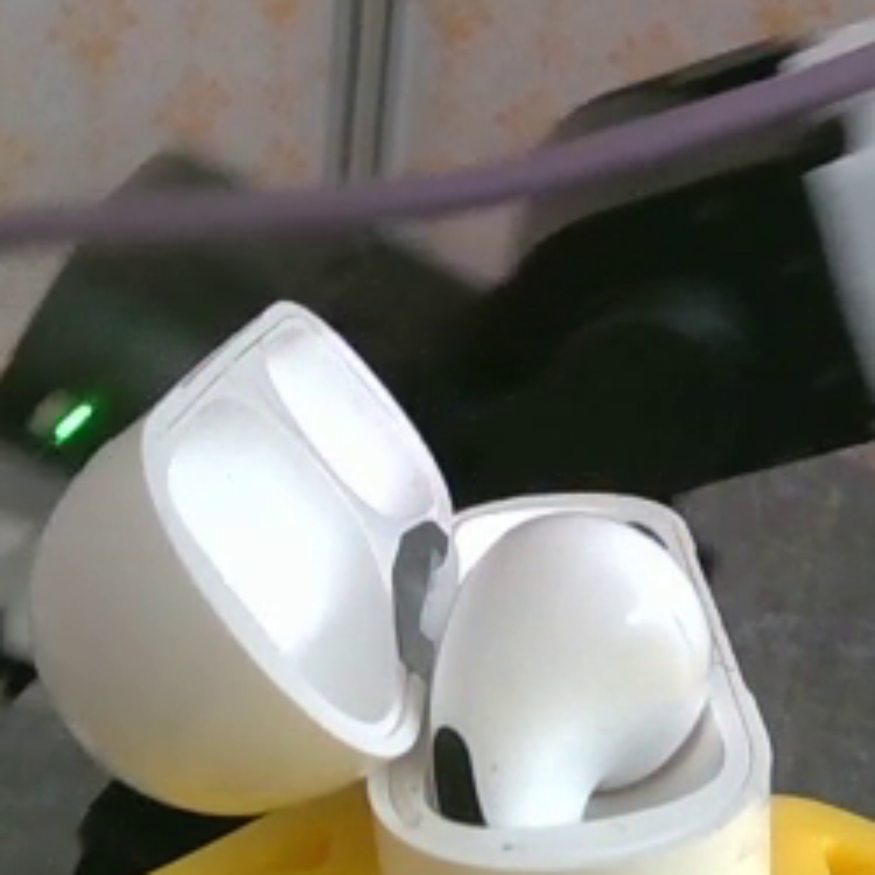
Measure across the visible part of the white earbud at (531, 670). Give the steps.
True span ≈ 1.4 cm
Edge pixels: (432, 670), (708, 670)
Span in pixels = 708 - 432 = 276 px
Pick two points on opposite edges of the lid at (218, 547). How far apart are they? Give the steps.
True span ≈ 2.0 cm
Edge pixels: (122, 437), (397, 750)
Span in pixels = √((397 - 122)² + (750 - 437)²) = 417 px
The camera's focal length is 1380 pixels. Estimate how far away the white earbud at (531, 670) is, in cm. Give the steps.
Distance = focal length × true span / span in pixels = 1380 × 1.4 / 276 = 7.0 cm
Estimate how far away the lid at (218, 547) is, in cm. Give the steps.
Distance = focal length × true span / span in pixels = 1380 × 2.0 / 417 = 6.6 cm
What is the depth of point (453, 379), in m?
0.26
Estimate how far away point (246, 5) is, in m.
0.81
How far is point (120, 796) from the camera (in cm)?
29.9
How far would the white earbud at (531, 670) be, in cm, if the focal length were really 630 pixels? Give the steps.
Distance = focal length × true span / span in pixels = 630 × 1.4 / 276 = 3.2 cm
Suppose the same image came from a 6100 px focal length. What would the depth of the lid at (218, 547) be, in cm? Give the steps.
Distance = focal length × true span / span in pixels = 6100 × 2.0 / 417 = 29.3 cm
